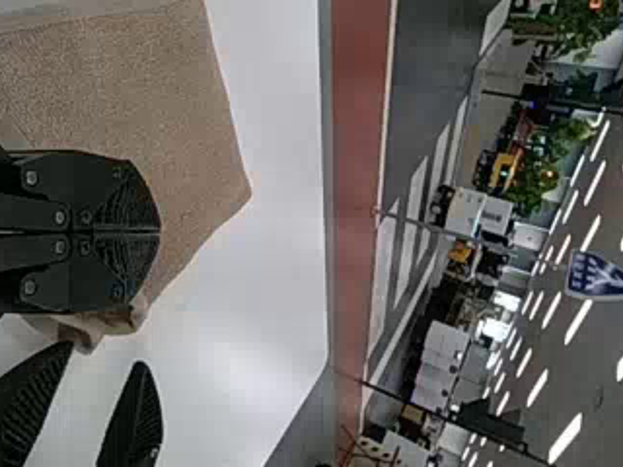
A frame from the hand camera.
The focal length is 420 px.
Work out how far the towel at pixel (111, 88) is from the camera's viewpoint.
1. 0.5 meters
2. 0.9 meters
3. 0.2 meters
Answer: 3.
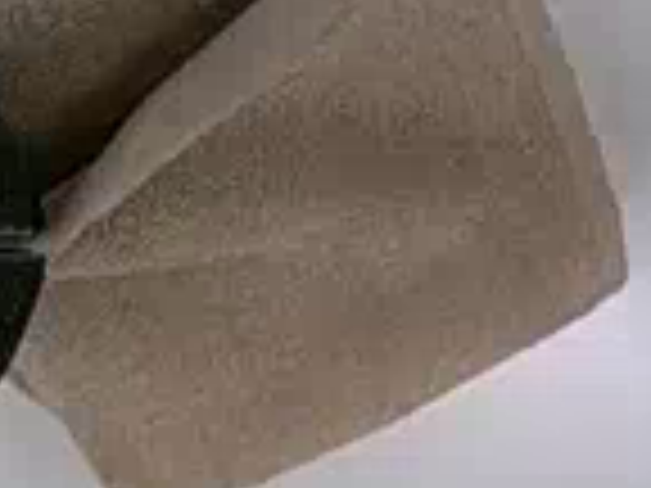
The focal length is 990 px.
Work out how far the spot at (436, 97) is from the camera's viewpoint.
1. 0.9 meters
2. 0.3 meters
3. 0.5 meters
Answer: 2.
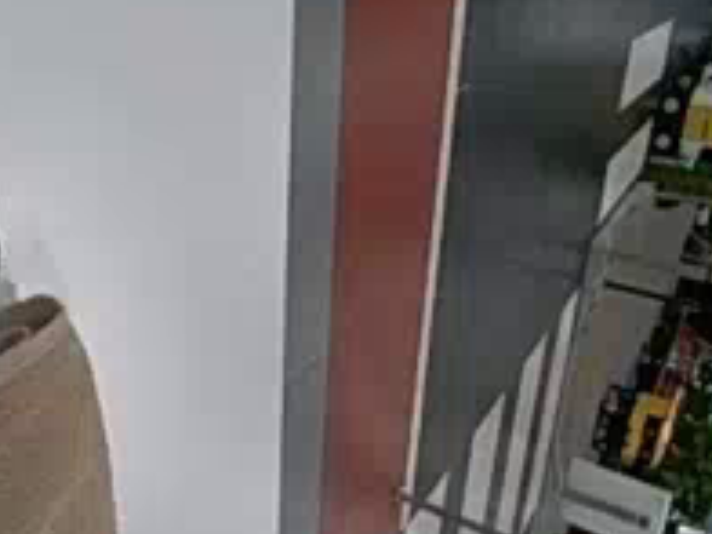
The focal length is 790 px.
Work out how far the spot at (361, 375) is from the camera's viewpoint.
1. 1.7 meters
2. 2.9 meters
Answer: 2.
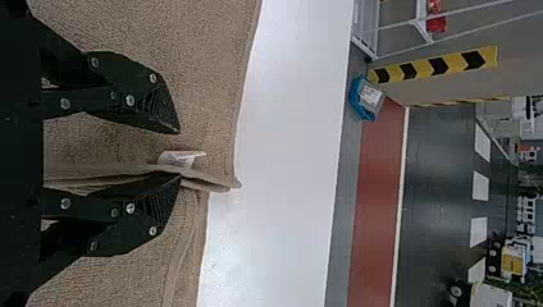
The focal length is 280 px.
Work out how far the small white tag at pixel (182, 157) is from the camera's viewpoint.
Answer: 0.2 meters
